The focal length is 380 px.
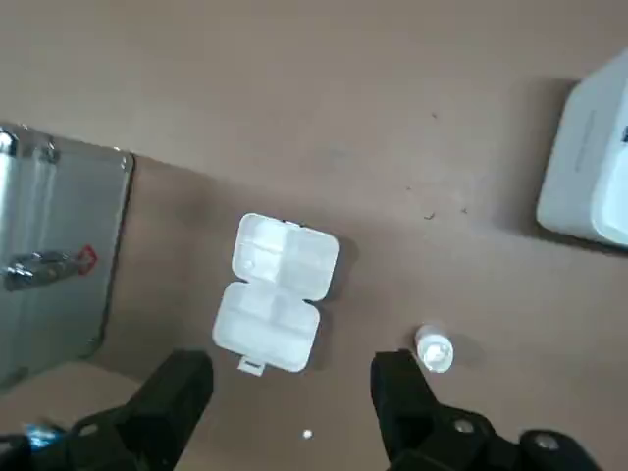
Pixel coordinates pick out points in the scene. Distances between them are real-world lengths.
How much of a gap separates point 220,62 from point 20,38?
265 mm

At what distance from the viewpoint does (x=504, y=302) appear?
0.385m

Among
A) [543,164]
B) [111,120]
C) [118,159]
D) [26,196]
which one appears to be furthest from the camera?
[111,120]

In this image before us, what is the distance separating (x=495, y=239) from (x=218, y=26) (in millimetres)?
376

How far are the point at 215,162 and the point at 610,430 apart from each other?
49.6cm

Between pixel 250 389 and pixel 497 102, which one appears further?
pixel 250 389

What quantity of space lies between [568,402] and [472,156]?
0.268 metres

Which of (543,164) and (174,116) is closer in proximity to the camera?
(543,164)

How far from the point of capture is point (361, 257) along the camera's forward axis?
409mm

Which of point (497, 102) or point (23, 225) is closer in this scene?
point (23, 225)

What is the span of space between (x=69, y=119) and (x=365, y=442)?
51.9cm

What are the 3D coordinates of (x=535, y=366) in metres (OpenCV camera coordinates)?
(0.223, 0.130, 0.384)

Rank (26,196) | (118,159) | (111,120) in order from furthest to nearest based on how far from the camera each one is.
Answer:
1. (111,120)
2. (118,159)
3. (26,196)

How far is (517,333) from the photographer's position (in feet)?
1.263

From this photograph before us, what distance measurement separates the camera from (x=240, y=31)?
0.414 m

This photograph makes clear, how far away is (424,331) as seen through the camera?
0.395 m

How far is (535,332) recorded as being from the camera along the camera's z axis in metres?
0.382

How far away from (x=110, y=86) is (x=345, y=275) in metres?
0.355

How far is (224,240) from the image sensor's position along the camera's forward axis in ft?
1.430

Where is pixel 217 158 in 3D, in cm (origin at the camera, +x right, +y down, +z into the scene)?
(-11.3, -9.2, 43.0)

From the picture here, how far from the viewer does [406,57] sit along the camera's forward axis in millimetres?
386

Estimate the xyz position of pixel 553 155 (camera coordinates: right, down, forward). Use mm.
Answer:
(221, -79, 352)

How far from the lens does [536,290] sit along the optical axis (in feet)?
1.244
